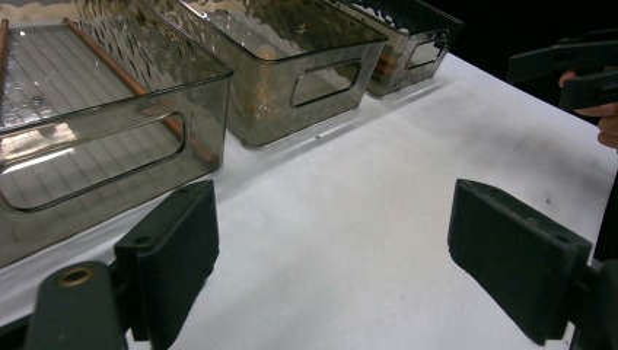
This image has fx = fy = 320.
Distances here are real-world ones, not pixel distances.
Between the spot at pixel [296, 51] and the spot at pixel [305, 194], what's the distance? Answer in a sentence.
The distance is about 22.0cm.
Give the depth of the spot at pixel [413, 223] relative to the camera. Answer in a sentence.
It's about 23.9cm away.
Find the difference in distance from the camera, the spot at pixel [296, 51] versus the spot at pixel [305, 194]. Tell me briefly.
About 14.8cm further away.
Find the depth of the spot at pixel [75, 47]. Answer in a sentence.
The spot at pixel [75, 47] sits about 29.5cm away.
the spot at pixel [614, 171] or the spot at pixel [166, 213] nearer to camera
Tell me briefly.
Going with the spot at pixel [166, 213].
